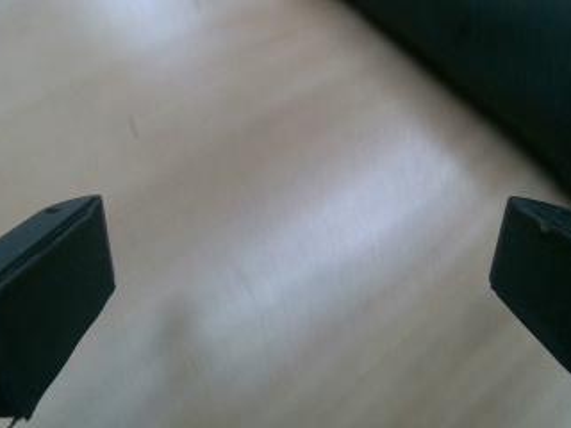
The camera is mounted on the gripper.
is the camera less than 90 mm away from the surface at [384, 197]
Reply YES or NO. -> NO
Which is nearer to the camera, would you say: the spot at pixel [543, 98] or the surface at [93, 261]? -> The surface at [93, 261]
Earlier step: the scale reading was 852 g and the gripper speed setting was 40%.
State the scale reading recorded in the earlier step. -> 852 g
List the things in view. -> Two dark gripper fingers, a pale wood-like surface and a dark object in the top right corner.
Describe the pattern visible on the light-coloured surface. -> It has faint, blurry streaks like wood grain, with a soft shine.
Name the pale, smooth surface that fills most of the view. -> a tabletop or similar flat surface
